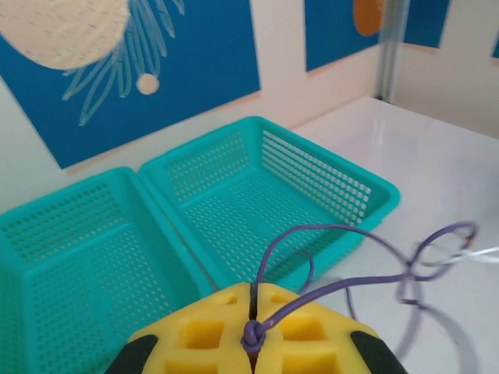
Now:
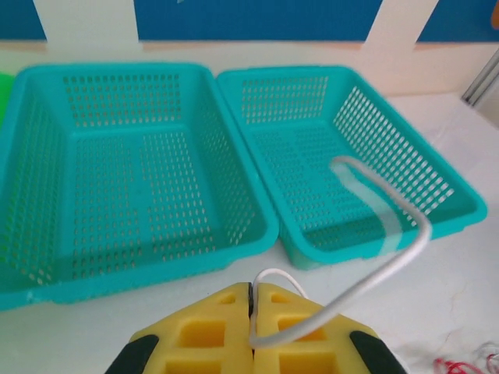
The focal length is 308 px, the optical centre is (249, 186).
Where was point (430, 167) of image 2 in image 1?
[345, 174]
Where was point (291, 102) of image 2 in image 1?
[216, 164]
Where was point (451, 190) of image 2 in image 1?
[368, 189]
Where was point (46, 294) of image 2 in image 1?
out of view
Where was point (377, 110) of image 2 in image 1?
[289, 143]
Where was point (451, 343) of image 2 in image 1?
[427, 330]
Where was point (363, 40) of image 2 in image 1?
[259, 89]
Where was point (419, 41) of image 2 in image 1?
[308, 70]
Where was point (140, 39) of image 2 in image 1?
[62, 166]
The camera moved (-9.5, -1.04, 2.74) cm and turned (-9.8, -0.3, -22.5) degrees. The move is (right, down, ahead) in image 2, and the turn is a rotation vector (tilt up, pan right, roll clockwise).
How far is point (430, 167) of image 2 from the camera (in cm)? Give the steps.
Match in image 1: (345, 174)
Lens distortion: small
With the camera's turn undone = (345, 174) rotated by (9.8, 0.3, 22.5) degrees = (355, 161)
Shift in x = 355 − 430 = -75 px
Pixels from centre = 355 − 249 = 106 px
Depth = (focal length × move right − pixels from centre × move ahead) / shift = (308 × (-9.5) − 106 × 2.74) / (-75) = (-2926 − 290.44) / (-75) = -3216.44 / (-75) = 42.9 cm
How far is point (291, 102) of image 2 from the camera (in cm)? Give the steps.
Match in image 1: (216, 164)
Lens distortion: small
With the camera's turn undone = (216, 164) rotated by (9.8, 0.3, 22.5) degrees = (238, 100)
Shift in x = 238 − 291 = -53 px
Pixels from centre = 238 − 249 = -11 px
Depth = (focal length × move right − pixels from centre × move ahead) / shift = (308 × (-9.5) − (-11) × 2.74) / (-53) = (-2926 − (-30.14)) / (-53) = -2895.86 / (-53) = 54.6 cm
